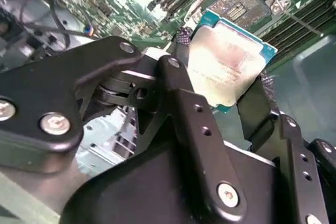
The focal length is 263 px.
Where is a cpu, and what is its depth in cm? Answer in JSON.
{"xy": [235, 56], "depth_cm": 14.1}
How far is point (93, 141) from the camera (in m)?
0.299
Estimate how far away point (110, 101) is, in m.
0.101
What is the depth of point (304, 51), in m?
0.313
